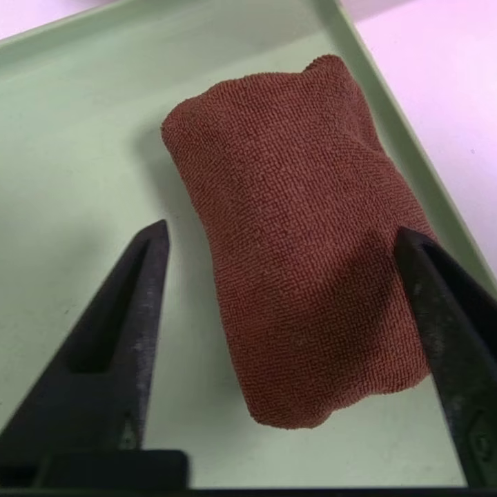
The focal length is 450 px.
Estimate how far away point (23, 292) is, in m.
0.186
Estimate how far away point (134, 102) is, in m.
0.207
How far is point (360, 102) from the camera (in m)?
0.170
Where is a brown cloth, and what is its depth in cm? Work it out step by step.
Position in the image: (303, 199)
Edges: (261, 73), (363, 397)
Apparent span = √((363 − 261)² + (397 − 73)²) = 340 px
Real span ≈ 11.0 cm
Depth = focal length × real span / apparent span = 450 × 11.0 / 340 = 14.6 cm
